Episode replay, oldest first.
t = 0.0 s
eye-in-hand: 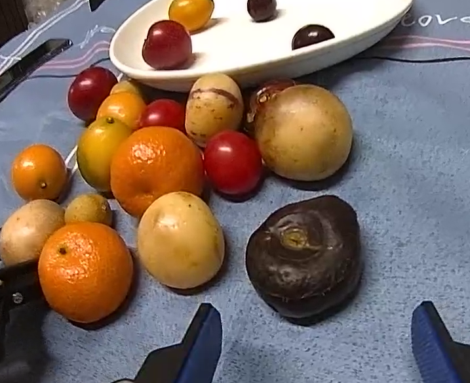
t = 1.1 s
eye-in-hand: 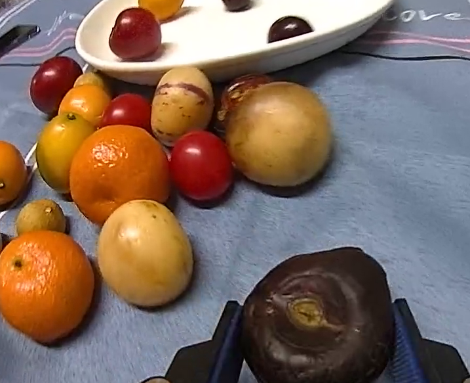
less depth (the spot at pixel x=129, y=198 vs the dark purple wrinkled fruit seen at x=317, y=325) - The dark purple wrinkled fruit seen at x=317, y=325
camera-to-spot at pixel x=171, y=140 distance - 199 mm
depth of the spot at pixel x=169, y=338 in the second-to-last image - 151 mm
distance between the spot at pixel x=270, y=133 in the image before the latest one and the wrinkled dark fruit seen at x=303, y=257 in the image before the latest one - 66 mm
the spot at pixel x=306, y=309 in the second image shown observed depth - 102 mm
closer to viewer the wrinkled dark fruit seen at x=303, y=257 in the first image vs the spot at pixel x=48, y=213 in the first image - The wrinkled dark fruit seen at x=303, y=257 in the first image
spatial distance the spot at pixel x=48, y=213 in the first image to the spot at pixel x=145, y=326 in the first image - 83 mm
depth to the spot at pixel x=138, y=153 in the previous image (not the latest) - 180 mm
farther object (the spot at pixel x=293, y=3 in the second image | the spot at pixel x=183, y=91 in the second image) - The spot at pixel x=293, y=3 in the second image
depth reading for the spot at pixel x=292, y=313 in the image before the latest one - 135 mm
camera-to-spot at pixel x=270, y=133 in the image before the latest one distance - 179 mm
